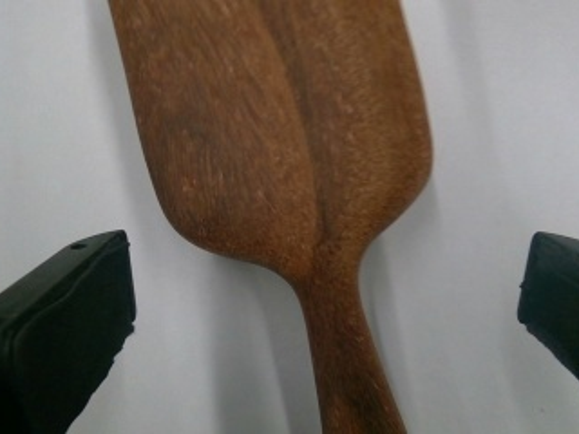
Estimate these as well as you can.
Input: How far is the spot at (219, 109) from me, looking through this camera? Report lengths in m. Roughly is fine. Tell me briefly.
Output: Along the camera's viewing axis, the spot at (219, 109) is 0.10 metres out.
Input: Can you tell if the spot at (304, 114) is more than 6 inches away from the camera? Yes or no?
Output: No
